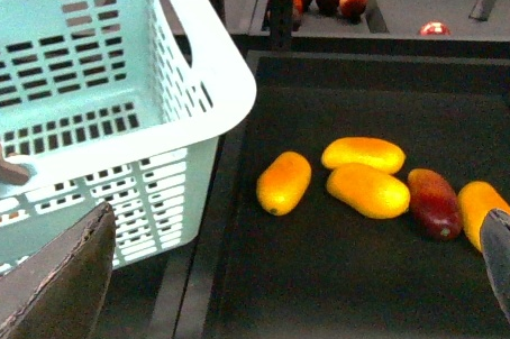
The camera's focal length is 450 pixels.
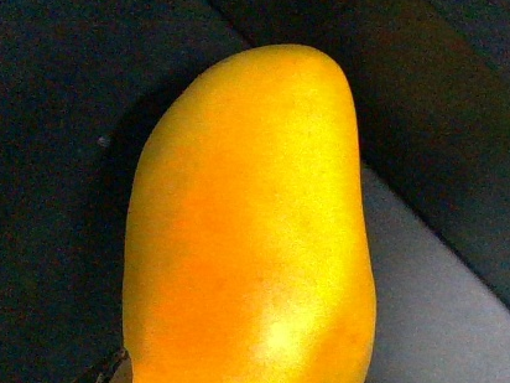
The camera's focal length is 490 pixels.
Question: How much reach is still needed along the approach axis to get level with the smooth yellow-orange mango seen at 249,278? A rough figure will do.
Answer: 12 millimeters

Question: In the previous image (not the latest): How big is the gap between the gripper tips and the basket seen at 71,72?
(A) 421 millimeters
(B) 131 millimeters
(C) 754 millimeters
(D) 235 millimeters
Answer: (A)

